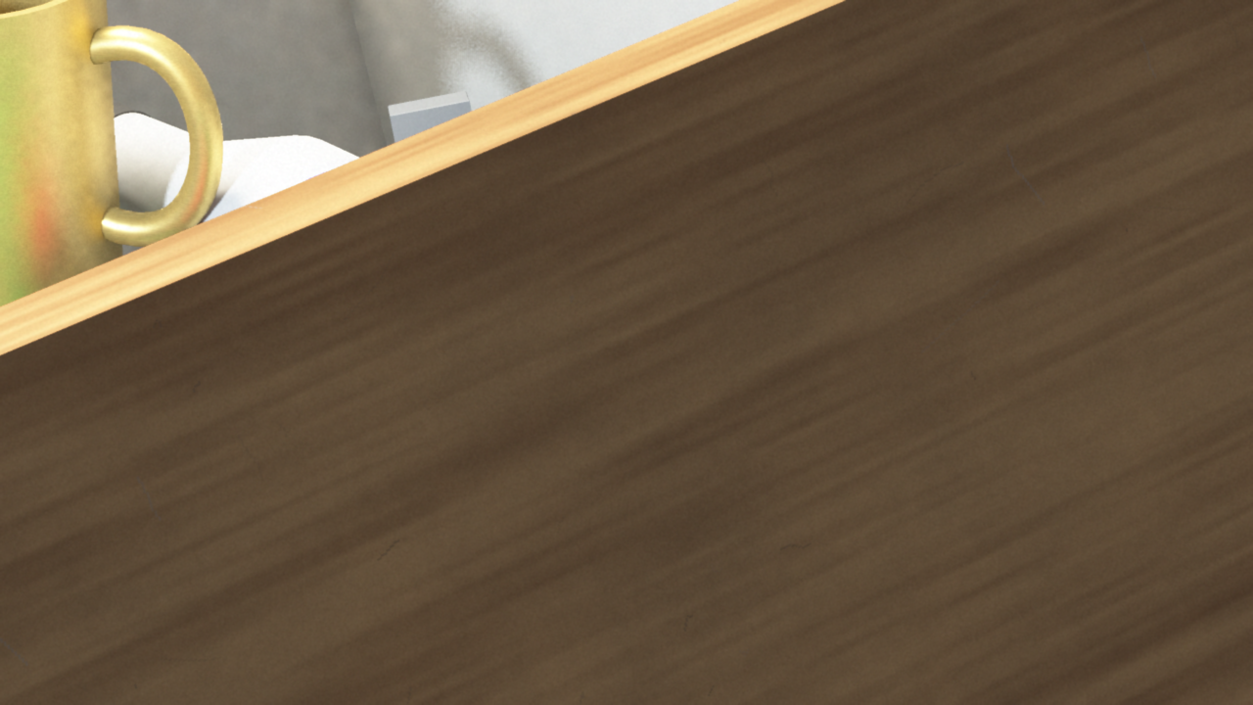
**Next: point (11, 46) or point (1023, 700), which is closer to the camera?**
point (1023, 700)

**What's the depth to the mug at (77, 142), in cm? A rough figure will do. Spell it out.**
one hundred twenty-two centimetres

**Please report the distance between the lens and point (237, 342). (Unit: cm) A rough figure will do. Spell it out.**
seventy-three centimetres

